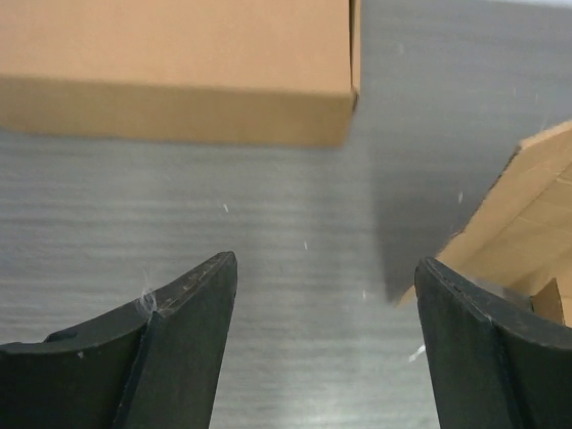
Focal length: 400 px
Measured along the approach axis, the fingertips are short of the cardboard @ column 203, row 53 by 16.8 cm.
The side offset from the fingertips to the cardboard @ column 203, row 53 works out to 8.1 cm to the left.
